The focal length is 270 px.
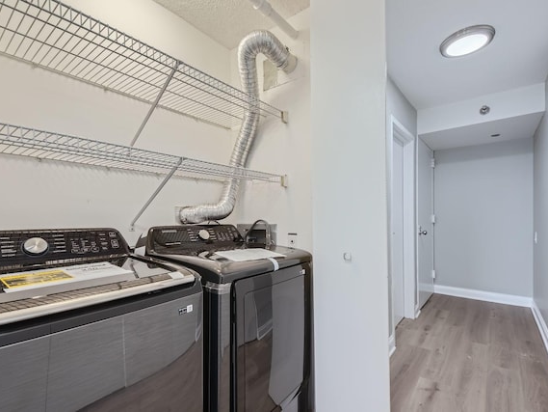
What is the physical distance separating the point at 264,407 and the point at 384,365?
57cm

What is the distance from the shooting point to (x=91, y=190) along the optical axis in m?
1.46

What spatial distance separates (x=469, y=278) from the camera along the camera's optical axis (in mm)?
3722

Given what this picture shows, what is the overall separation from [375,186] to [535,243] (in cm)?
317

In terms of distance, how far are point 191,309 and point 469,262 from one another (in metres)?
4.09

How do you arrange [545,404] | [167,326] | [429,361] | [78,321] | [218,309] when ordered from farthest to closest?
[429,361] > [545,404] > [218,309] > [167,326] > [78,321]

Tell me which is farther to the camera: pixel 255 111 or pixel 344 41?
pixel 255 111

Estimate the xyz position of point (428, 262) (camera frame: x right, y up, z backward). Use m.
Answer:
(2.08, -0.77, -3.64)

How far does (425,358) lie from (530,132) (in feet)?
9.41

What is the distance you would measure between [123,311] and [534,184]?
430 cm

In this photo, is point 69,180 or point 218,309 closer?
point 218,309

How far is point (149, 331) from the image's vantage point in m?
0.84

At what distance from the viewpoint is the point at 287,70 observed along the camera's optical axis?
1821mm

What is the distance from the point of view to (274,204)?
6.31 ft

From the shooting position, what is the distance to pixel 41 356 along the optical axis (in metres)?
0.65

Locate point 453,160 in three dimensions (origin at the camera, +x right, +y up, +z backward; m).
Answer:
(2.56, 0.65, -3.84)

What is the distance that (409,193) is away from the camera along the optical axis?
302 cm

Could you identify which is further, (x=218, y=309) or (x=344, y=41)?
(x=344, y=41)

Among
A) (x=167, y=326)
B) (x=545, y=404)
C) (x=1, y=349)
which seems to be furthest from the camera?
(x=545, y=404)

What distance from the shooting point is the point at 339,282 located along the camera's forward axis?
1383 mm

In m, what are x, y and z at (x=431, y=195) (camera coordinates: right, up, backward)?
(2.29, 0.15, -3.90)

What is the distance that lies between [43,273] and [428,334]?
3068mm

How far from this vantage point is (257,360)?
1171mm
